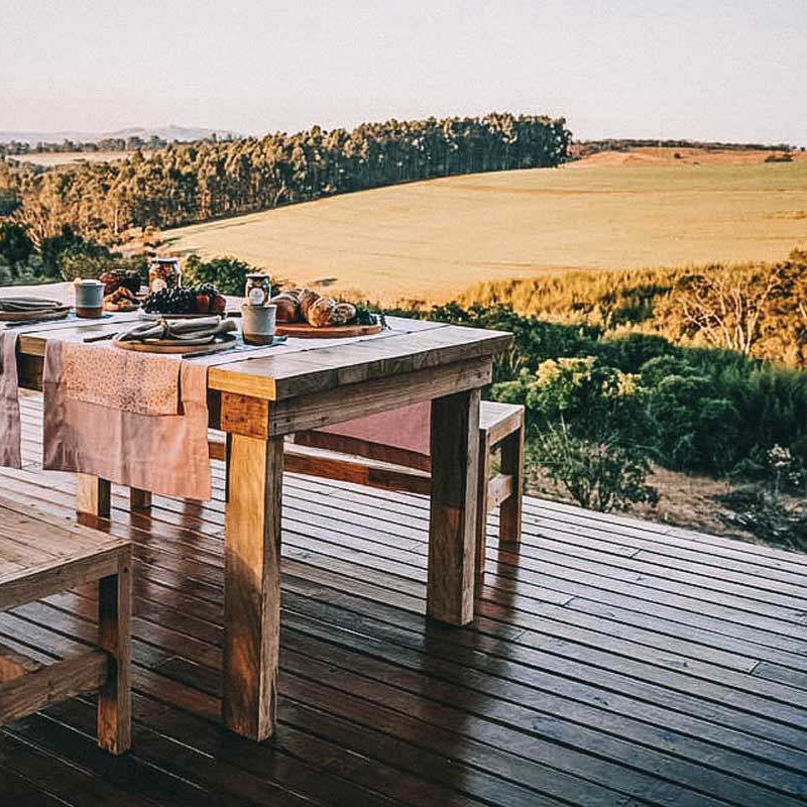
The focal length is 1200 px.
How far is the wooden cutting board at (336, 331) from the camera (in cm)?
307.4
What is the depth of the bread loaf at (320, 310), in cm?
316.6
